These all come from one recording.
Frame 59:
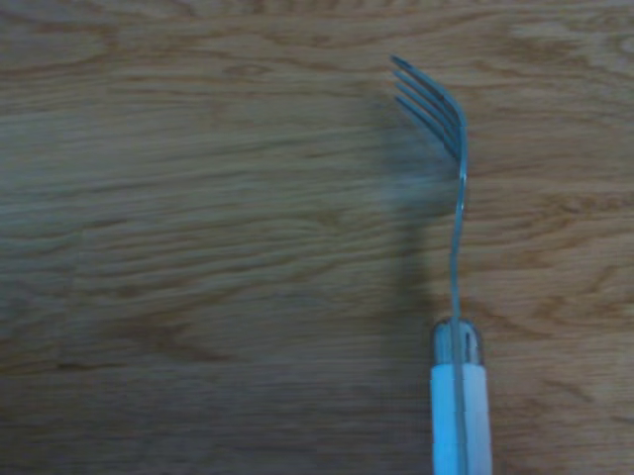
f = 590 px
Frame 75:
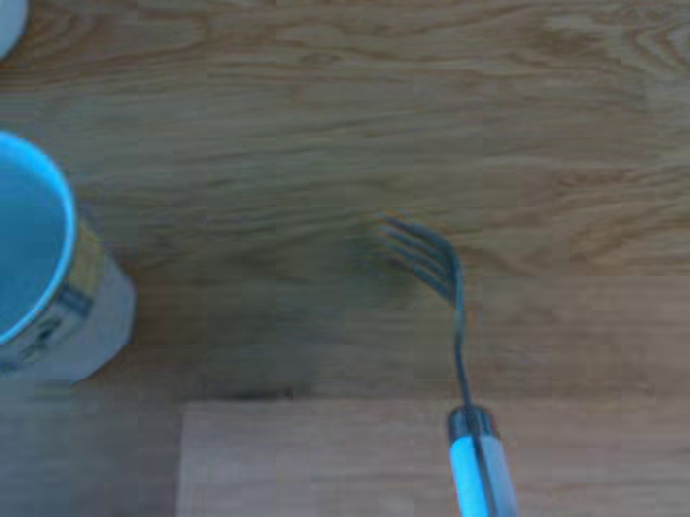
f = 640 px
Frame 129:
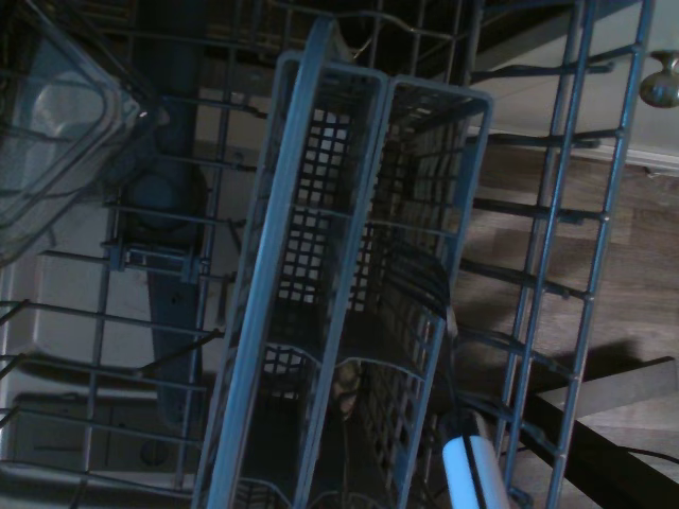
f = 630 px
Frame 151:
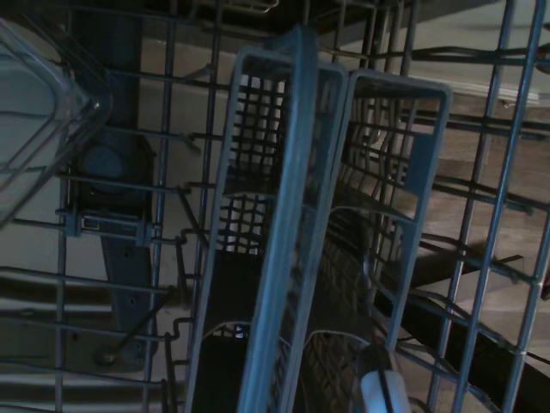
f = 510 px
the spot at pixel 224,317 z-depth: 24 centimetres.
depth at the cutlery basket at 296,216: 12 centimetres.
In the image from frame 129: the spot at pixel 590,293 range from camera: 25 centimetres.
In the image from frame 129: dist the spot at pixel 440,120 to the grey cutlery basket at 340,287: 11 centimetres.
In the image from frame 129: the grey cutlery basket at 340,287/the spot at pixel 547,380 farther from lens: The spot at pixel 547,380.
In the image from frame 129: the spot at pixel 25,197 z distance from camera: 28 centimetres.
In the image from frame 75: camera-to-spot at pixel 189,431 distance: 25 centimetres.
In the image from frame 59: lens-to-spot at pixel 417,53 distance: 24 centimetres.
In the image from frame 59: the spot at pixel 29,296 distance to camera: 18 centimetres.
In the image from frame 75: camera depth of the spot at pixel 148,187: 29 centimetres.
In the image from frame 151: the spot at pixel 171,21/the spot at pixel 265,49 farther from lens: The spot at pixel 171,21.
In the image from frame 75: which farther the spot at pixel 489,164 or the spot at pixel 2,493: The spot at pixel 489,164.
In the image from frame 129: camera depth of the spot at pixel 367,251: 38 centimetres.
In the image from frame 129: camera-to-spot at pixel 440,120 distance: 32 centimetres.
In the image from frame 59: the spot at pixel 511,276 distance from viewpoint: 18 centimetres.
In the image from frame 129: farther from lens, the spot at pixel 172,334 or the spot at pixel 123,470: The spot at pixel 123,470.
